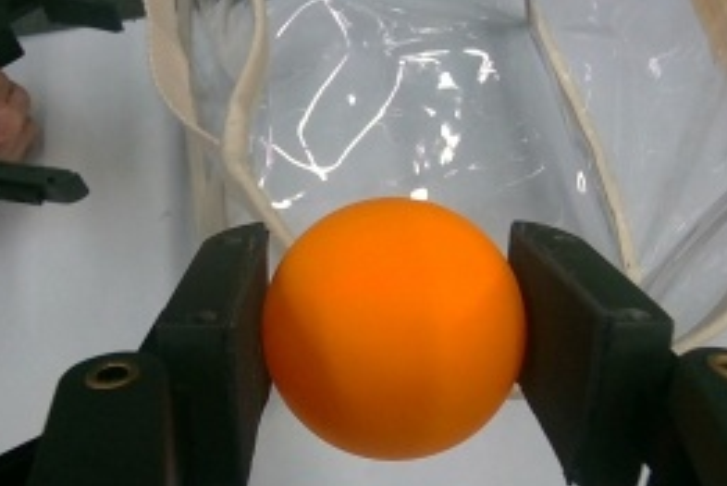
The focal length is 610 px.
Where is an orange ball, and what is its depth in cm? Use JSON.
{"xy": [392, 323], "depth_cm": 8.8}
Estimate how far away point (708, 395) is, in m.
0.067
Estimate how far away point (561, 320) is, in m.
0.086
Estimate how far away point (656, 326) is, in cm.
7.4
